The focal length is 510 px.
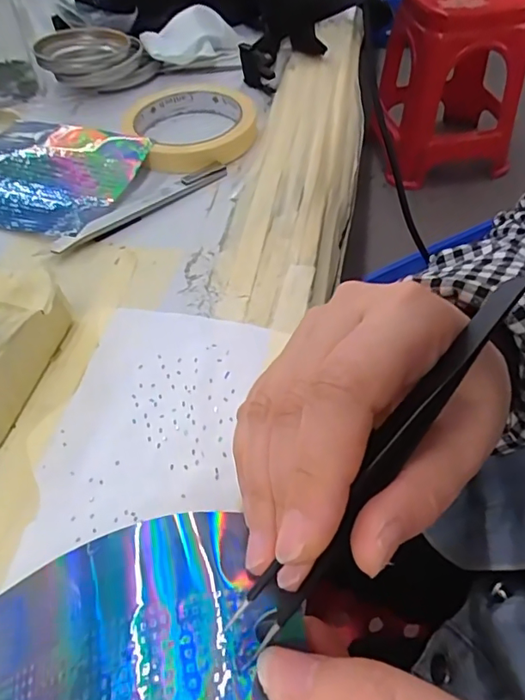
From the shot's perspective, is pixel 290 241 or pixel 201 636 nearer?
pixel 201 636

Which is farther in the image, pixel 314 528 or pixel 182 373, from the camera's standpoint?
pixel 182 373

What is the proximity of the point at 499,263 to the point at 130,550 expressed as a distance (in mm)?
210

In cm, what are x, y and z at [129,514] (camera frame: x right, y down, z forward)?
(-5.3, 6.5, 20.0)

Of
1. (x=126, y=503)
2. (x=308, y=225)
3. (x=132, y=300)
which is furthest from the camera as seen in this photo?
(x=308, y=225)

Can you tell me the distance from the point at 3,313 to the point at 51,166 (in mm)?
166

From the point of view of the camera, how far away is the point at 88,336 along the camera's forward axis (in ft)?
0.86

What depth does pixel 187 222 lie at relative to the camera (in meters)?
0.32

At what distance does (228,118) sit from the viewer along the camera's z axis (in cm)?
40.1

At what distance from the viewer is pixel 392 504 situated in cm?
13.3

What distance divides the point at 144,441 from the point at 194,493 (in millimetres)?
34

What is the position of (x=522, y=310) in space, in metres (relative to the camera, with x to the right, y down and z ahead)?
(0.108, -0.016, 0.214)

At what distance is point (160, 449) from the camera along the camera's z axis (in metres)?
0.22

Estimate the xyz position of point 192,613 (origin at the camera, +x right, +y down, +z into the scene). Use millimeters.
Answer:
(-19, 72, 139)

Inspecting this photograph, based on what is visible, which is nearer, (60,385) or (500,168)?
(60,385)

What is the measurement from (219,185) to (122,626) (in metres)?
0.27

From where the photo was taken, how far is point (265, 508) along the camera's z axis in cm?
15.0

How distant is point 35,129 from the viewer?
384mm

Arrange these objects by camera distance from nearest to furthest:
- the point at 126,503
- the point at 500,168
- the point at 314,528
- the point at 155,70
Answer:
the point at 314,528 < the point at 126,503 < the point at 155,70 < the point at 500,168

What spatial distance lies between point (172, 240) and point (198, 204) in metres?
0.04

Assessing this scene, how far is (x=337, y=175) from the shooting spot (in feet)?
1.13

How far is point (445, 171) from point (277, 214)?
1.52 meters

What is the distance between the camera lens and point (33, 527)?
0.20 meters
